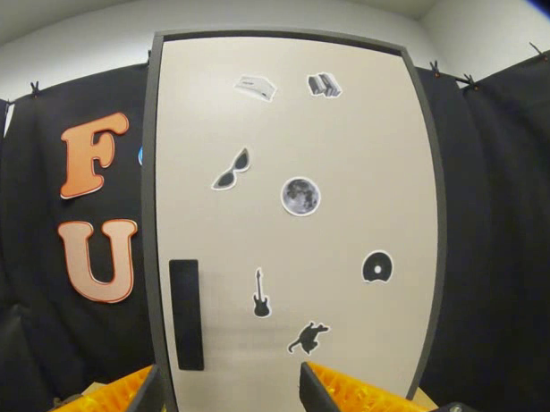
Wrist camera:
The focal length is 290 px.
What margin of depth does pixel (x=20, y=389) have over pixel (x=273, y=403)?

25.0 centimeters

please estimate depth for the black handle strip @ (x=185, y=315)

28.9 centimeters

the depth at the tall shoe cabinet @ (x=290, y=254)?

31.6 centimeters

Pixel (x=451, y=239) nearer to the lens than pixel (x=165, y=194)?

No

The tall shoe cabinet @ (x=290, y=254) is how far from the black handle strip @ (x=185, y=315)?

14.0 centimeters

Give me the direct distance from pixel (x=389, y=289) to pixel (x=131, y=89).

104.1 centimeters

